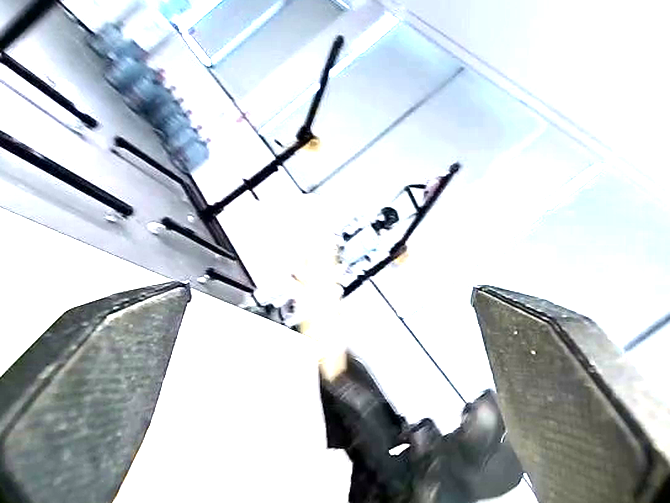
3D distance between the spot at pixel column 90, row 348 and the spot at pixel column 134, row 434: 23mm
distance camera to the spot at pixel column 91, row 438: 61mm
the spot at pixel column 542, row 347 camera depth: 68mm
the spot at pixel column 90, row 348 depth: 62mm
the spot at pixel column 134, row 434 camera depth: 73mm
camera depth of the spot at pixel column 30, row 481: 47mm
